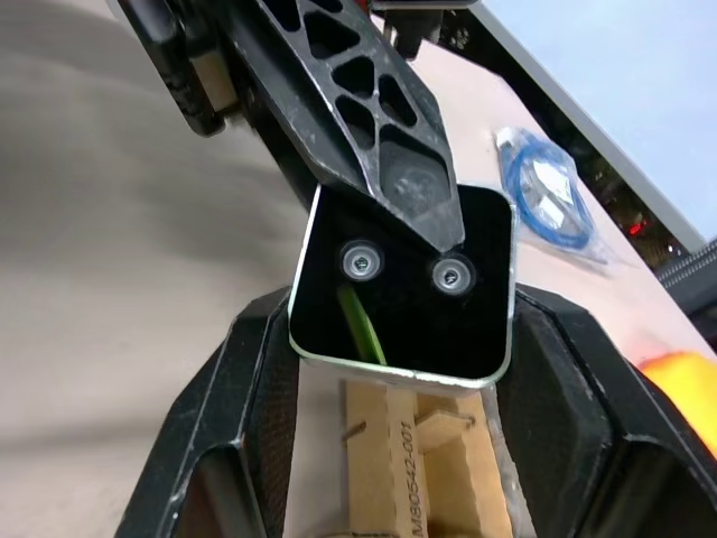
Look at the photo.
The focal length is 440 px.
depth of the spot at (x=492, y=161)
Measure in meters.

0.527 m

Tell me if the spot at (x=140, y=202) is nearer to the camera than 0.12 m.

No

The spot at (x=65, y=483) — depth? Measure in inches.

5.9 in

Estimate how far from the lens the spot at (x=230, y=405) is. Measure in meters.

0.063 m

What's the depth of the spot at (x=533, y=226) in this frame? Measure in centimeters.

45.8 cm

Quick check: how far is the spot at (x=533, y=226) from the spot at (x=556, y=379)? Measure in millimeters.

427 mm

